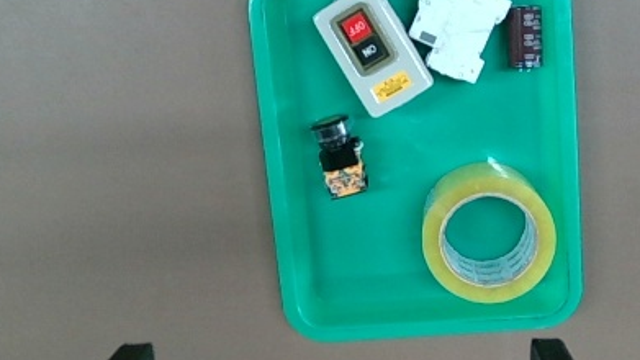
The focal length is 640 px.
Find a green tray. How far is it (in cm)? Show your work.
Pixel: (351, 254)
Endpoints: (263, 153), (577, 133)
Apparent span = √((577 − 263)² + (153 − 133)²) = 315 px
Actual span ≈ 26.6 cm
Depth = focal length × actual span / apparent span = 640 × 26.6 / 315 = 54.0 cm
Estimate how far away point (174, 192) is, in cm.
57.7
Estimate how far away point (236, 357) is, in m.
0.602
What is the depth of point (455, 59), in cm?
51.5
